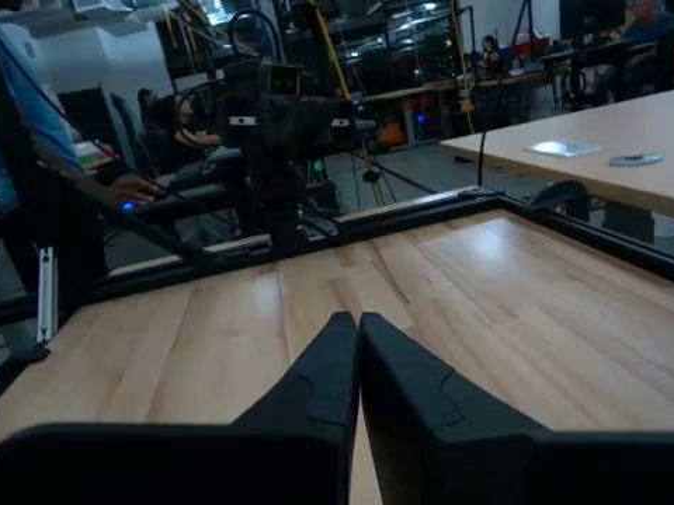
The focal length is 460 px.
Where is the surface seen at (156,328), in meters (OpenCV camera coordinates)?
(-0.239, 0.101, 0.590)

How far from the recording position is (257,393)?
41.7 centimetres

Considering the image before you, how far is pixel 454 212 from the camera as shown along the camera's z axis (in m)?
0.776

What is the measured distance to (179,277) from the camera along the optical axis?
2.419ft

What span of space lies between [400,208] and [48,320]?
59.5 cm

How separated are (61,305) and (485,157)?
2.961 ft

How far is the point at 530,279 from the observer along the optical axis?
0.527 metres

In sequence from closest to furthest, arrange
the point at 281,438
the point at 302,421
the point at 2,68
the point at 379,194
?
1. the point at 281,438
2. the point at 302,421
3. the point at 2,68
4. the point at 379,194

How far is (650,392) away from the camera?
335 mm

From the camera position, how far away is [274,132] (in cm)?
54.9

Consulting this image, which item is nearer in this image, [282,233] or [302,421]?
[302,421]

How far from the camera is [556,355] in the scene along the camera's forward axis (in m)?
0.392

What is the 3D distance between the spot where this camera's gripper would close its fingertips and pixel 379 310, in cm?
41.9

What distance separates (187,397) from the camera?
430 millimetres

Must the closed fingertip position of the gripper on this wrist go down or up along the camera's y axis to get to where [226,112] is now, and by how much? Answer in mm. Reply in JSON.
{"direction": "up", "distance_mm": 183}

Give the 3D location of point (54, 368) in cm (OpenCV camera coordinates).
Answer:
(-34.7, 14.2, 53.7)

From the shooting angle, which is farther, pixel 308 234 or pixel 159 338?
pixel 308 234

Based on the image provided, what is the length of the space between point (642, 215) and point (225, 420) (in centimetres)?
61.6

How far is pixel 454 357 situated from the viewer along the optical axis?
1.371 feet

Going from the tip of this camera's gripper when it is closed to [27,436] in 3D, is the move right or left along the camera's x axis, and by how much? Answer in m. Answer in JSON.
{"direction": "left", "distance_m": 0.028}

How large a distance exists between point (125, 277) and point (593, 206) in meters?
0.757

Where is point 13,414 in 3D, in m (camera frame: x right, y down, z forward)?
(-0.340, 0.170, 0.455)

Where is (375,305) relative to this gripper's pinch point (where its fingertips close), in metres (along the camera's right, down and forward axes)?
(0.040, 0.043, 0.431)

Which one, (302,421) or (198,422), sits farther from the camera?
(198,422)

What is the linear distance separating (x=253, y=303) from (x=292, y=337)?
125mm

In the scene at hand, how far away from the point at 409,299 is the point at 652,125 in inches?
31.07

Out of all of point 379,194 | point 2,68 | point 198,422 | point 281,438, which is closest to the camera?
point 281,438
